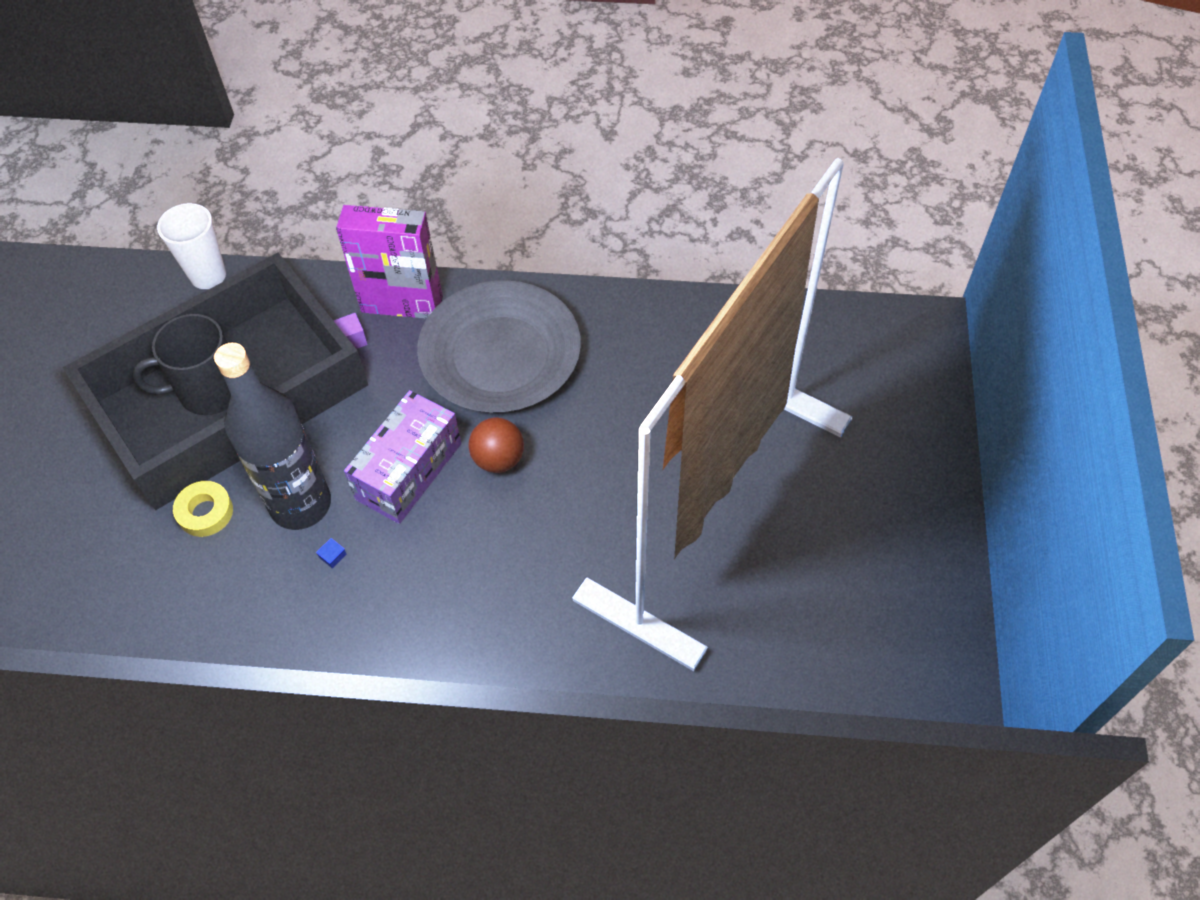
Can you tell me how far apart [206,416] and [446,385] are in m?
0.30

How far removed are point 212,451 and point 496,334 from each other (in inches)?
15.23

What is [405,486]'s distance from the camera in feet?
4.56

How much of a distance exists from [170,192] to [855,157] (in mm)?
1652

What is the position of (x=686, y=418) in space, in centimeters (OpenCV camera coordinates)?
(7.8, -2.8, 107.1)

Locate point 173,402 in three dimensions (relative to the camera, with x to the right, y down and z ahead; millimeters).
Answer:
(-542, -60, 1518)

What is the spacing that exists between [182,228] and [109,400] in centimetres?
24.9

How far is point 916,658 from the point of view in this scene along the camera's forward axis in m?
1.33

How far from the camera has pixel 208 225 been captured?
60.58 inches

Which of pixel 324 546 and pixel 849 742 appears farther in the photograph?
pixel 324 546

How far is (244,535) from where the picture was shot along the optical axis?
4.658ft

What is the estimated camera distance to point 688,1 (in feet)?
10.49

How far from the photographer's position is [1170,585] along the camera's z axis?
90.9 centimetres

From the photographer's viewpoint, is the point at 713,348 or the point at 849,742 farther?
the point at 713,348

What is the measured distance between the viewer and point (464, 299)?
5.171 ft

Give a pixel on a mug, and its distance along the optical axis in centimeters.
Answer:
(188, 350), 151.2 centimeters

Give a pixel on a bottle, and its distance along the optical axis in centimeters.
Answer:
(272, 445), 126.8 centimeters

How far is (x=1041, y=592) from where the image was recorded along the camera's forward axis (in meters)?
1.19

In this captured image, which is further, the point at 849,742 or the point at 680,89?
the point at 680,89
